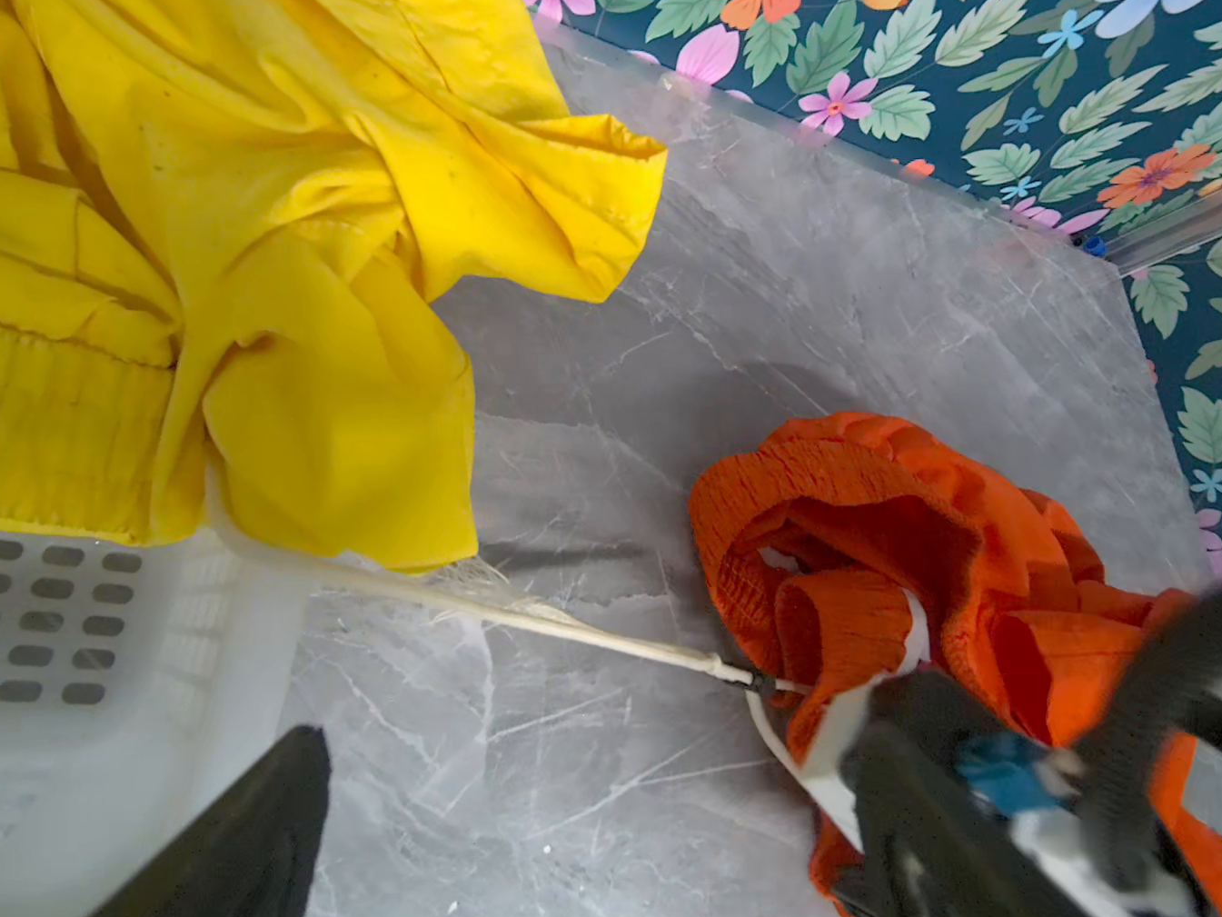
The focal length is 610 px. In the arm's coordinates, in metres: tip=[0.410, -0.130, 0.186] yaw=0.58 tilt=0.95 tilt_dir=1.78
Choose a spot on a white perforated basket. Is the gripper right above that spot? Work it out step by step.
White perforated basket: pixel (24, 694)
Going straight down, the gripper lands at: (390, 716)
Offset right in the picture ≈ -0.112 m
Offset up in the picture ≈ 0.008 m
Picture right, in the arm's axes = (cos(yaw), sin(yaw)) = (cos(0.58), sin(0.58)) = (0.836, 0.548)
Picture up, in the arm's axes = (-sin(yaw), cos(yaw)) = (-0.548, 0.836)
Move = offset right × picture right + offset up × picture up = -0.112 × (0.836, 0.548) + 0.008 × (-0.548, 0.836) = (-0.098, -0.055) m
Target = tip + move = (0.410, -0.130) + (-0.098, -0.055) = (0.312, -0.185) m
Distance to move = √((-0.098)² + (-0.055)²) = 0.112 m
Lined up (within 0.02 m)? 0.112 ≥ 0.02, so no
